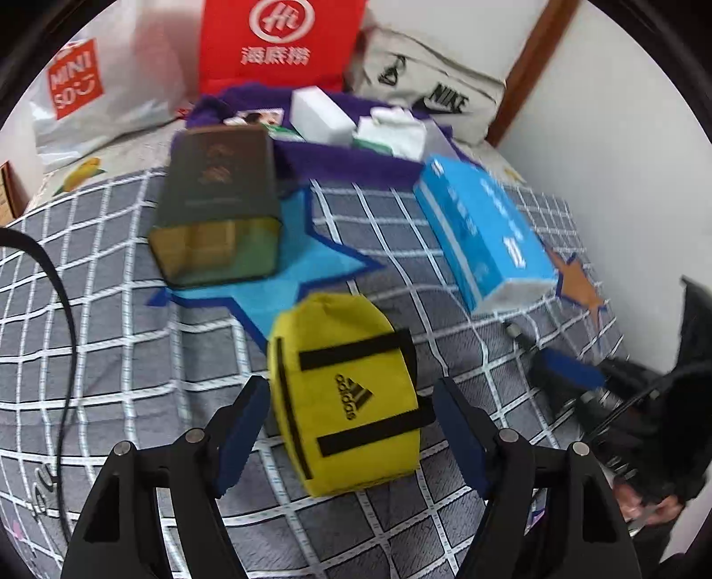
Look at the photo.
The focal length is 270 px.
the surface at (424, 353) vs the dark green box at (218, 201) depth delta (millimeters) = 56
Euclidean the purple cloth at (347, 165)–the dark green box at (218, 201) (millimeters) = 155
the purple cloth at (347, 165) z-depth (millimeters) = 239
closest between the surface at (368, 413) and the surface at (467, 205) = surface at (368, 413)
